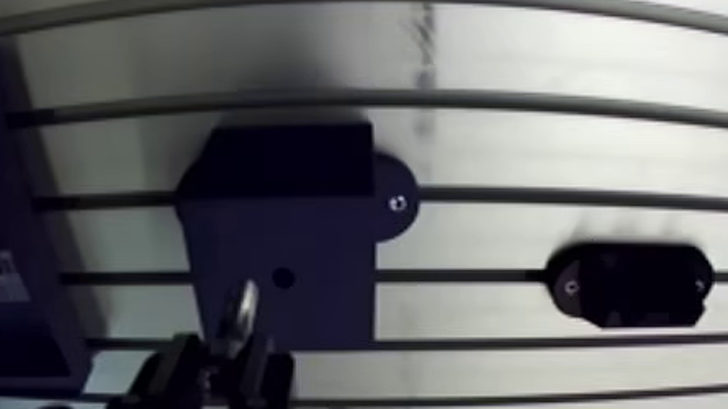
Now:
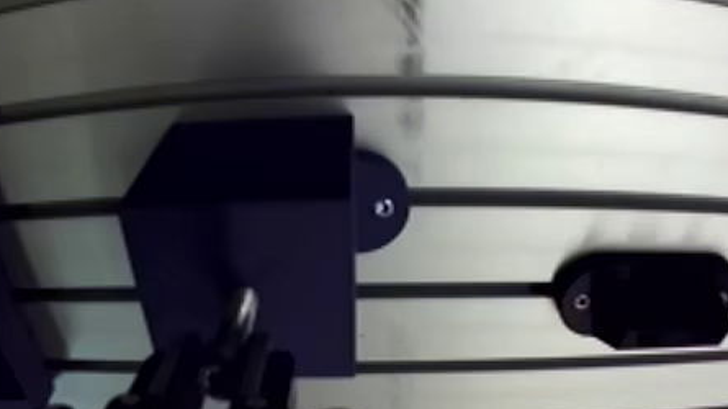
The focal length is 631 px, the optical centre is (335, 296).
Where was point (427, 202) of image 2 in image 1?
[435, 198]
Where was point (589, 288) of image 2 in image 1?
[578, 275]
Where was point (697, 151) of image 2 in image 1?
[673, 155]
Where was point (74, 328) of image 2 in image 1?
[115, 309]
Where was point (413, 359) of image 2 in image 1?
[421, 337]
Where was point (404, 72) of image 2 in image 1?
[419, 86]
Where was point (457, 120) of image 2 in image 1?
[463, 128]
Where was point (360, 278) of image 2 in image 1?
[379, 265]
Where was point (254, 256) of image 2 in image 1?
[294, 241]
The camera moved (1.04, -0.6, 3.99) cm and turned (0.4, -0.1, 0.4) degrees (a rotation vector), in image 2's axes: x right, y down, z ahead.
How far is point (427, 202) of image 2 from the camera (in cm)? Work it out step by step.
Match in image 1: (435, 198)
Lens distortion: small
Corrected for the turn = (435, 198) rotated by (-0.4, 0.1, -0.4) degrees = (435, 202)
Shift in x = 435 - 427 = 8 px, too small to triangulate
Depth by eye ~ 26.9 cm
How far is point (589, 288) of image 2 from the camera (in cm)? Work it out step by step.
Match in image 1: (578, 275)
Lens distortion: too large to triangulate
Depth by eye ~ 27.8 cm
